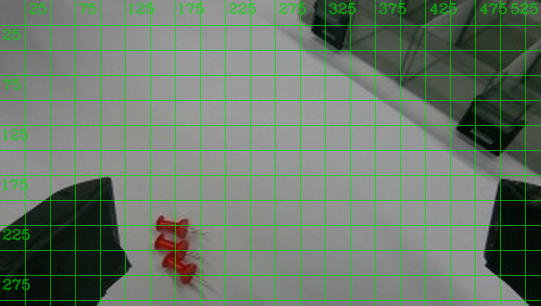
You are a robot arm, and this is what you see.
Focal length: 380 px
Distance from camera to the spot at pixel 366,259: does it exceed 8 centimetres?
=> yep
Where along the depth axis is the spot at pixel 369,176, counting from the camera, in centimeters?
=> 19.6 centimetres
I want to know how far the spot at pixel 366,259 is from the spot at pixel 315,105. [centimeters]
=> 9.9 centimetres
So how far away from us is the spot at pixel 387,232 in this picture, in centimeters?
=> 17.5 centimetres
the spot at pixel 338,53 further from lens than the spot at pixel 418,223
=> yep
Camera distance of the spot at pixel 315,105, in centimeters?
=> 22.8 centimetres
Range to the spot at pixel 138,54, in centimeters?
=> 25.0 centimetres
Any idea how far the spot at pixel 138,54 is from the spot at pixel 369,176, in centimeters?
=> 16.8 centimetres
